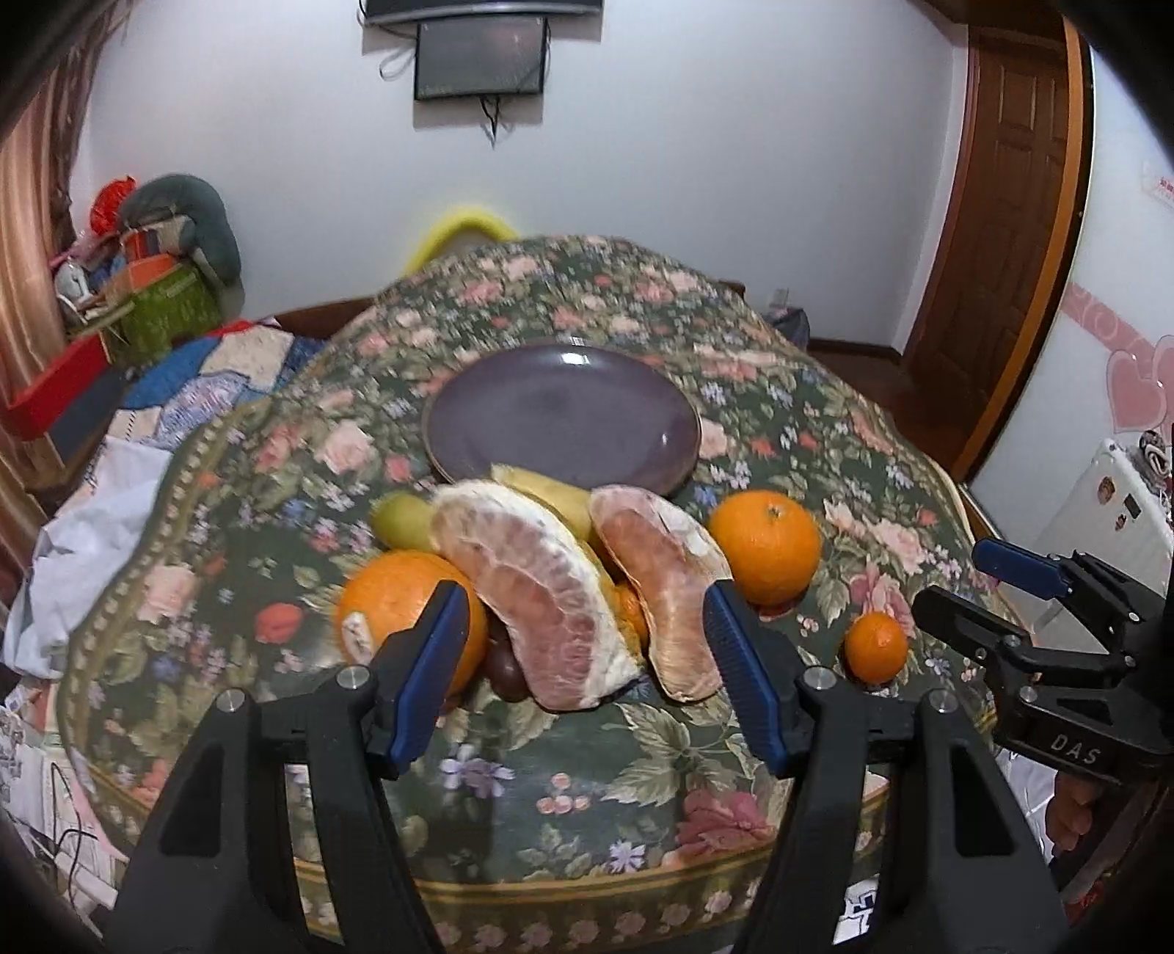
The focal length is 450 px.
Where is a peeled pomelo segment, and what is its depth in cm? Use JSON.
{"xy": [519, 555], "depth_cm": 18.5}
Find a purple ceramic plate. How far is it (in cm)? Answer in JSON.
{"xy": [580, 415], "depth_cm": 34.2}
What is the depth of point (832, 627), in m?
0.207
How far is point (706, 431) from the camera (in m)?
0.337
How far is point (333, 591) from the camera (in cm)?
20.3
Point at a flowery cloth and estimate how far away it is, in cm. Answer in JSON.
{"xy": [625, 823], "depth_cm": 13.3}
